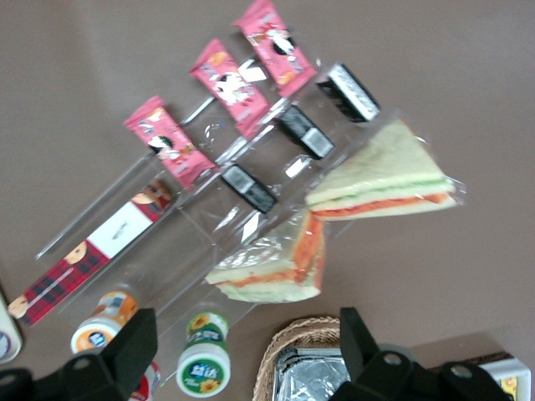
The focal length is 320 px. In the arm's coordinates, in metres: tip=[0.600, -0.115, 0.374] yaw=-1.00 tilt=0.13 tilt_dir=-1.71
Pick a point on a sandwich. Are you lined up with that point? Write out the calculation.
Sandwich: at (279, 269)
Going straight down, the gripper lands at: (244, 203)
Gap right in the picture ≈ 0.030 m
Gap up in the picture ≈ -0.043 m
Picture right, in the arm's axes = (cos(yaw), sin(yaw)) = (cos(-1.00), sin(-1.00)) = (0.540, -0.841)
Picture up, in the arm's axes = (-sin(yaw), cos(yaw)) = (0.841, 0.540)
Move = gap right × picture right + gap up × picture up = 0.030 × (0.540, -0.841) + (-0.043) × (0.841, 0.540) = (-0.020, -0.048) m
Target = tip + move = (0.600, -0.115) + (-0.020, -0.048) = (0.580, -0.163) m
Distance to move = √((-0.020)² + (-0.048)²) = 0.052 m
Lined up (within 0.02 m)? 0.052 ≥ 0.02, so no
